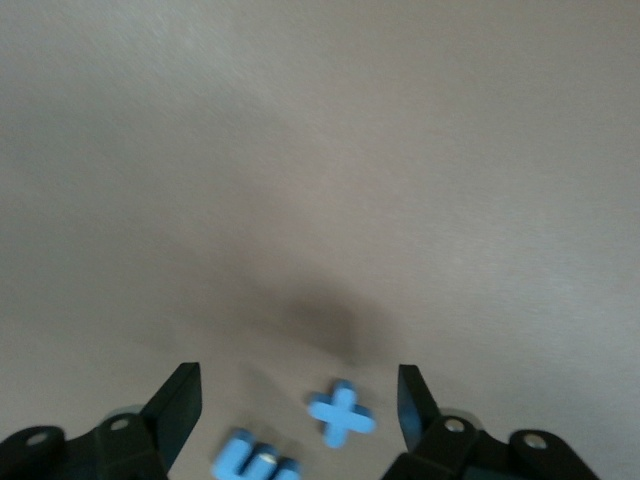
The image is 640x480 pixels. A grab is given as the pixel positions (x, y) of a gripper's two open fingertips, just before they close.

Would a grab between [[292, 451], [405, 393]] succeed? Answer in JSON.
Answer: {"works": true}

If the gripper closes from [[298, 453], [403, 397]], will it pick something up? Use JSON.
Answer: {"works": true}

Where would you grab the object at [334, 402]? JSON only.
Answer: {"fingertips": [[299, 431], [383, 389]]}

